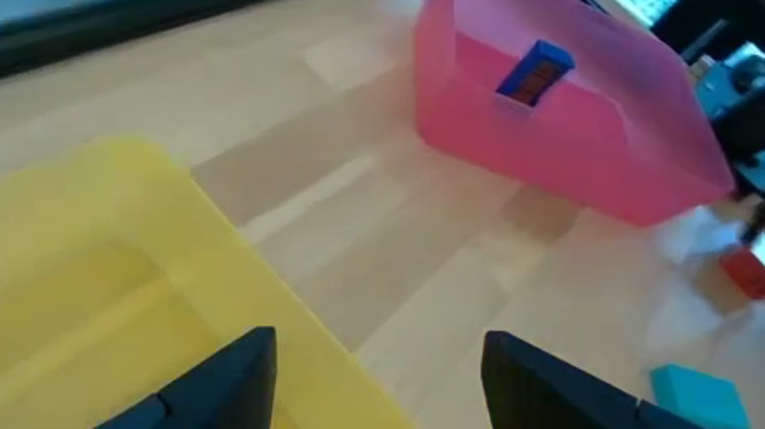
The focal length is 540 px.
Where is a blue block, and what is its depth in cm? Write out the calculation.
Pixel: (697, 394)
Endpoints: (652, 384), (745, 412)
Size in pixels = sqrt((745 - 652)**2 + (412 - 384)**2) = 97 px
Actual size ~ 6.7 cm
Depth = focal length * actual size / size in pixels = 540 * 6.7 / 97 = 37.3 cm
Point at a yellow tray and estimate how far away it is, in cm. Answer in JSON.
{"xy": [14, 311], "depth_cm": 23.8}
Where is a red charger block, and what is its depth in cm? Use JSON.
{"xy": [760, 266], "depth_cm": 45.7}
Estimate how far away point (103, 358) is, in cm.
24.3
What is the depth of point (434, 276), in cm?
34.3
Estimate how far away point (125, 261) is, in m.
0.27
